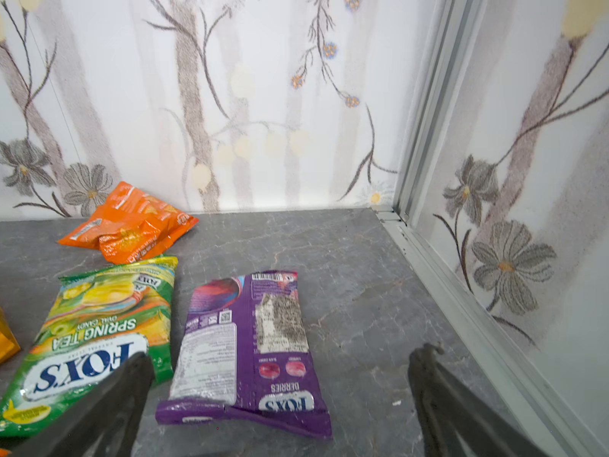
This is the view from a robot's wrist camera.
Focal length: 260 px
Determine the left-right offset of the orange packet at [134, 226] from the fingertips. [m] Return JSON. Use signs: + is right.
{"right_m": -0.203}

Which way should you move, and how far in each direction, so you point directly at the bag at [243, 375], in m? Return JSON. Use signs: + is right and down.
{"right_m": -0.027, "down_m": 0.115}

How much reach is still needed along the approach axis to get level with the green packet at [109, 318], in m? Return JSON.
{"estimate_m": 0.125}

Tell me which way, left or right, the TCP should go for the green packet at [109, 318]. Return JSON.
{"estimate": "left"}

How much farther forward along the approach axis is the bag at [243, 375] than the fingertips, in m? Return JSON.
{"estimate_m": 0.077}

How far forward along the gripper's pointing direction does the orange packet at [134, 226] sit relative to the gripper's fingertips, in m? Return JSON.
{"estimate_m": 0.264}

